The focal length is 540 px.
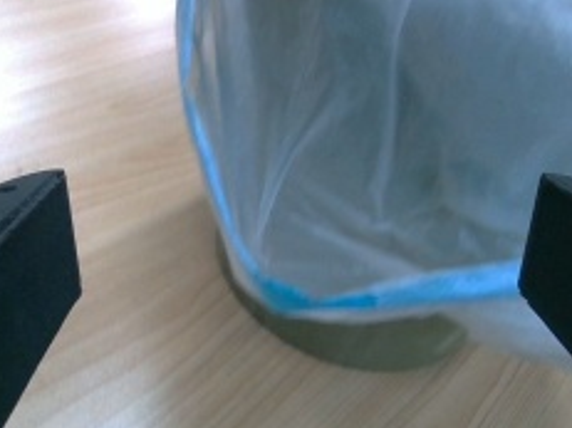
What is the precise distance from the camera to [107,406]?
230 mm

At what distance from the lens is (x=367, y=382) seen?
26.5cm

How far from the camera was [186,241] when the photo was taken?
0.305 metres

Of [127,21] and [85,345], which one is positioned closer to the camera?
[85,345]

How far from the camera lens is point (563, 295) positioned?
0.091 metres

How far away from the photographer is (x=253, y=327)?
274mm

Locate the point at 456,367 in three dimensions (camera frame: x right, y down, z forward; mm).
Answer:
(89, 80, 282)

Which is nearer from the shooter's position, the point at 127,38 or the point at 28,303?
the point at 28,303

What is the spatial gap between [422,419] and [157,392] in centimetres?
12.5

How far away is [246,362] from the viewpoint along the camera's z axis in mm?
259

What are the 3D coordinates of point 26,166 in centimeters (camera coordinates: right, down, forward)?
(-15.7, -2.8, 32.0)

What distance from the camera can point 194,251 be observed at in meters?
0.302

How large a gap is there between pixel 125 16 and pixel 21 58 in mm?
112

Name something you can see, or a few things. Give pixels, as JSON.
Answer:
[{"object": "bag", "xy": [489, 105]}]

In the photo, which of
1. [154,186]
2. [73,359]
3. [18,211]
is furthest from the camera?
[154,186]

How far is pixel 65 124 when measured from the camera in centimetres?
35.5

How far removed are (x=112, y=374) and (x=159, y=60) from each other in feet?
0.912
